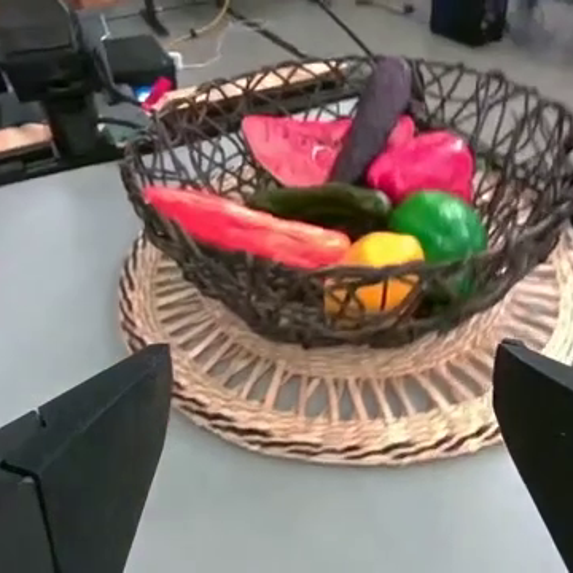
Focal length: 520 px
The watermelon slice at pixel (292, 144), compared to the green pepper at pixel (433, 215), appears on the left side in the image.
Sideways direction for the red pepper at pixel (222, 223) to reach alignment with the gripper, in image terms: right.
